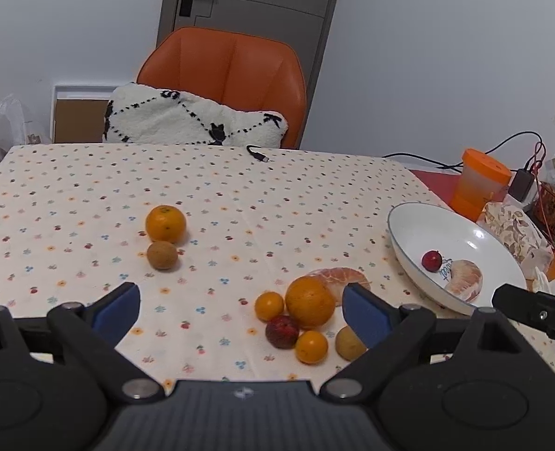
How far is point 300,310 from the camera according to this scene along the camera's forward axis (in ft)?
0.827

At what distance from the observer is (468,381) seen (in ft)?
0.195

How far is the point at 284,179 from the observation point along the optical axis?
0.475 m

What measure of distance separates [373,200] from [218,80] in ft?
1.993

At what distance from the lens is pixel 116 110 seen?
0.739 metres

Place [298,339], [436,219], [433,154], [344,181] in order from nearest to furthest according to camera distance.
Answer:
1. [298,339]
2. [436,219]
3. [344,181]
4. [433,154]

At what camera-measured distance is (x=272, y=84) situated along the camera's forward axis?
864 mm

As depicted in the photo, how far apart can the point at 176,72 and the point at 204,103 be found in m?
0.138

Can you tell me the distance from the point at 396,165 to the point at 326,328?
461mm

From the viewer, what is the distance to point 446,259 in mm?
394

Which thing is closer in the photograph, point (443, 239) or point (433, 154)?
point (443, 239)

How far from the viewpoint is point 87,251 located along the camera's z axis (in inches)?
10.67

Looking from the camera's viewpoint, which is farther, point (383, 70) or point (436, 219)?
point (383, 70)

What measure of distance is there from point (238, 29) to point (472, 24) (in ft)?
3.404

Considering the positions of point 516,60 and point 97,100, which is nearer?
point 516,60

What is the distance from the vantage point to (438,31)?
995mm

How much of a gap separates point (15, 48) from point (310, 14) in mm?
1429

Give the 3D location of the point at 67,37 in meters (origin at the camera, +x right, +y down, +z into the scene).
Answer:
(-0.900, -0.814, 1.146)

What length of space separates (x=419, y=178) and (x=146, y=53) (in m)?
1.307

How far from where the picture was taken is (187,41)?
82.5cm

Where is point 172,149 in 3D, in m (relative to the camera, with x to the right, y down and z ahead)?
(-0.150, -0.108, 0.474)

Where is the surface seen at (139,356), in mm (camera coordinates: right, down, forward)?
(-90, 89, 208)

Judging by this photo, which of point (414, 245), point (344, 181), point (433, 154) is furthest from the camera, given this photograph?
point (433, 154)
